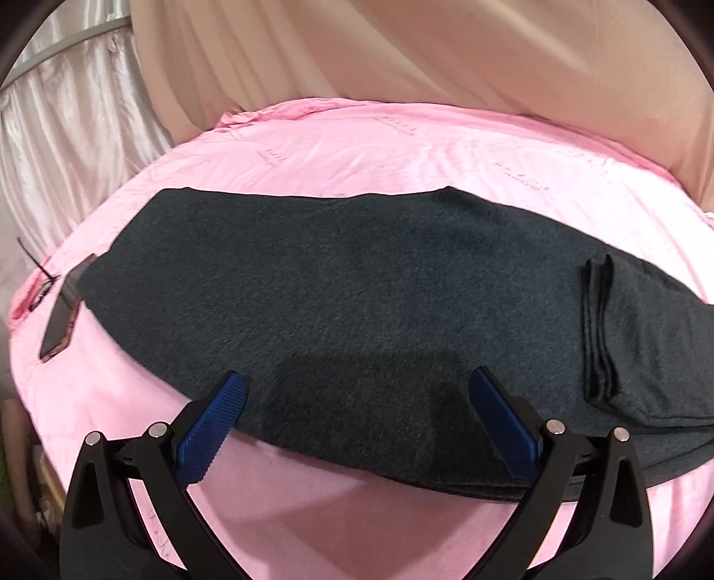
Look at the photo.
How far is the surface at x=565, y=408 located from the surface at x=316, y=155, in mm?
367 millimeters

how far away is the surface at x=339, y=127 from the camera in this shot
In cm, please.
40.6 centimeters

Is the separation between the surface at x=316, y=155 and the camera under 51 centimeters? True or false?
true

